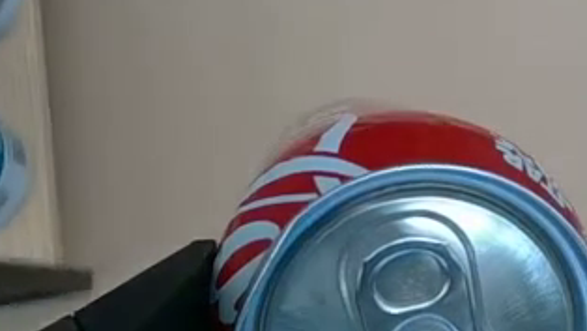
[request] what is distance between the surface at [169, 107] and the surface at [70, 32]
[a] 3.3 cm
[b] 7.1 cm
[reply] [b]
[request] what is distance between the surface at [513, 201] and the surface at [438, 143]
[a] 2.5 cm
[b] 1.4 cm
[reply] [b]
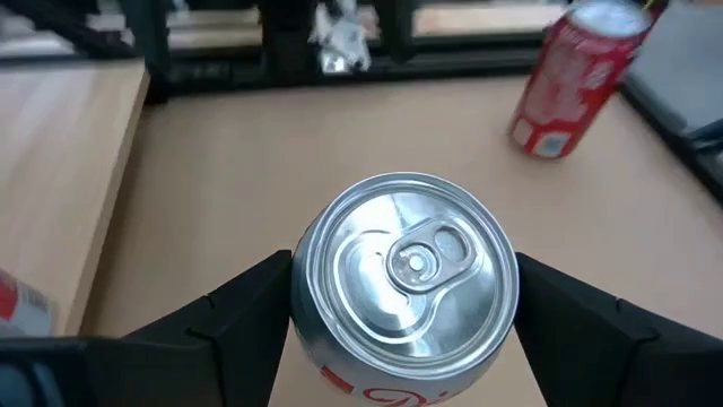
[request] what is distance between the surface at [551, 163] and the surface at [592, 200]
[a] 2.7 cm
[b] 5.0 cm
[reply] [b]
[request] what is distance between the surface at [146, 86] and the surface at [679, 66]
[a] 20.6 cm
[b] 29.1 cm
[c] 57.8 cm
[d] 41.0 cm
[reply] [c]
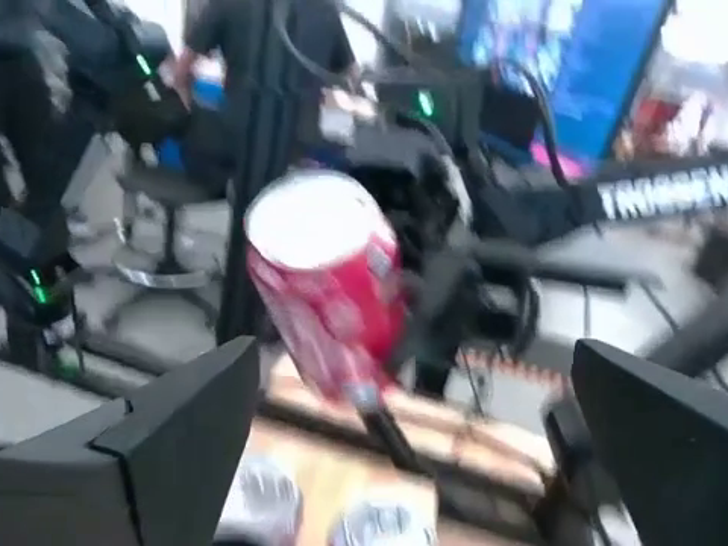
[request] what is distance between the surface at [566, 448] and the surface at [214, 384]
[a] 7.1 cm
[b] 24.7 cm
[c] 46.1 cm
[d] 13.2 cm
[reply] [c]
[request] what is distance between the surface at [624, 457] and the surface at [11, 254]
[a] 37.1 cm
[b] 56.2 cm
[reply] [b]
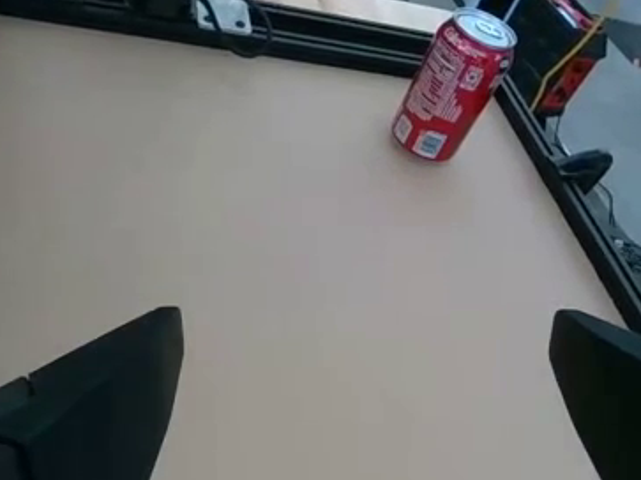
[request] what is distance between the surface at [142, 405] and the surface at [329, 119]
[a] 82.5 cm
[b] 45.6 cm
[c] 149.4 cm
[d] 270.5 cm
[reply] [b]
[request] what is distance between the surface at [113, 154] and the surface at [147, 126]
[a] 0.8 cm
[b] 4.3 cm
[c] 1.4 cm
[d] 2.5 cm
[reply] [b]
